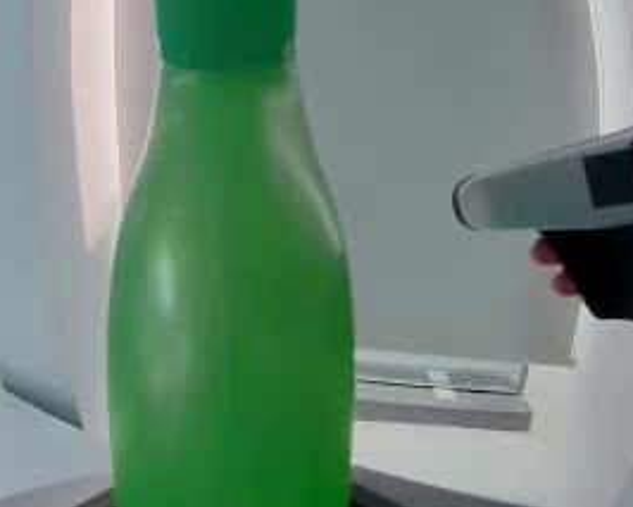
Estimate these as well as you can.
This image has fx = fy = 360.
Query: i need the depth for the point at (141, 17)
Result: About 0.497 m.
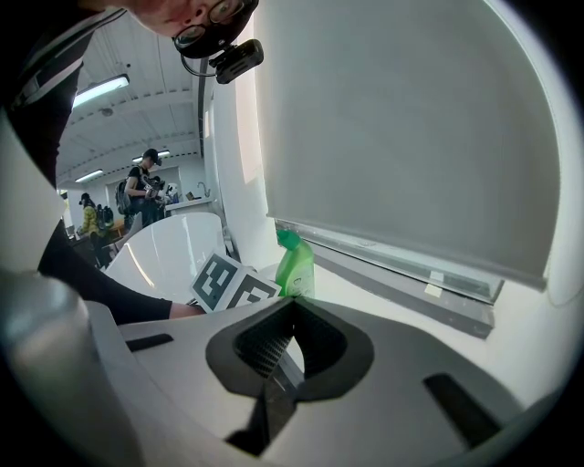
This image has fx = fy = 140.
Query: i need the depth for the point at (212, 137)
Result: About 1.625 m.
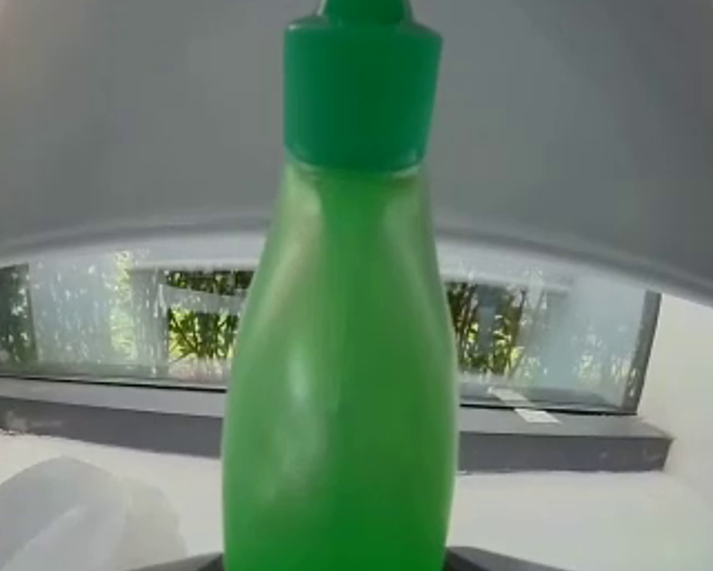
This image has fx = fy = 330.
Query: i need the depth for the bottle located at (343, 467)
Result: About 0.055 m.
